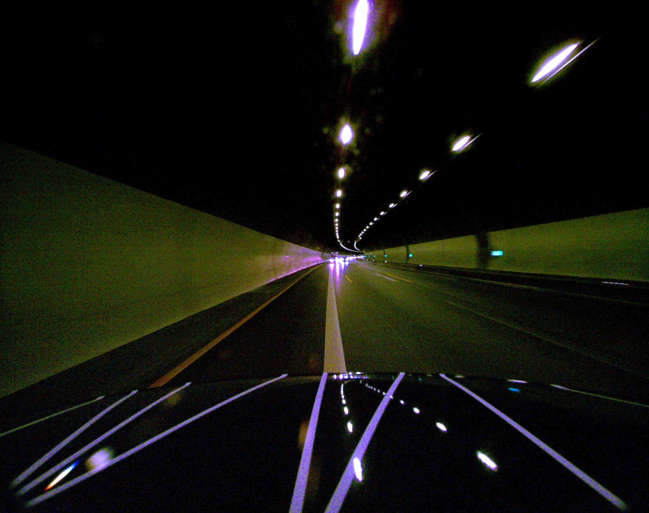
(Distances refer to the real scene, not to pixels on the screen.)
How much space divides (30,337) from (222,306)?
5.09m

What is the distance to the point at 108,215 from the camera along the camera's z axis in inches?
161

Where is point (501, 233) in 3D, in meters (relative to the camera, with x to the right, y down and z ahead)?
(13.00, -1.91, 16.88)

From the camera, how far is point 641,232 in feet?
30.6

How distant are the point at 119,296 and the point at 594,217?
59.5 feet

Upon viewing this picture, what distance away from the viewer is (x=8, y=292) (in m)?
2.88

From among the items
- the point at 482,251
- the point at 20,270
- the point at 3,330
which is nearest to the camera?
the point at 3,330

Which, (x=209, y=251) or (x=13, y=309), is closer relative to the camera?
(x=13, y=309)

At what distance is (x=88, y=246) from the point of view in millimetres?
3829

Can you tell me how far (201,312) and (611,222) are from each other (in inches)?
677

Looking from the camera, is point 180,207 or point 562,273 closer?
point 180,207

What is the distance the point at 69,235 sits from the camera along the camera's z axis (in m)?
3.54

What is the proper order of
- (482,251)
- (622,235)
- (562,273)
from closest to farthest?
(622,235) → (562,273) → (482,251)

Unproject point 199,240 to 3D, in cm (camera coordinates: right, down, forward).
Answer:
(-389, -56, 701)

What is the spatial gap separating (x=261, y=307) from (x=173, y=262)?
2.97 meters

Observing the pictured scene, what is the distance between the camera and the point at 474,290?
30.3ft

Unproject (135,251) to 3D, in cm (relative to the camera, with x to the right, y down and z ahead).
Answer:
(-398, -17, 477)

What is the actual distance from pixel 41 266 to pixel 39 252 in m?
0.19

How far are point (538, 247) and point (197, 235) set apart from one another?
18.4 metres

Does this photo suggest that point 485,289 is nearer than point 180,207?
No

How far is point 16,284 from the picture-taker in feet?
9.70

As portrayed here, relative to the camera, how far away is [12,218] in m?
2.88

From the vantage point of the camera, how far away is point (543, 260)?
13.6m
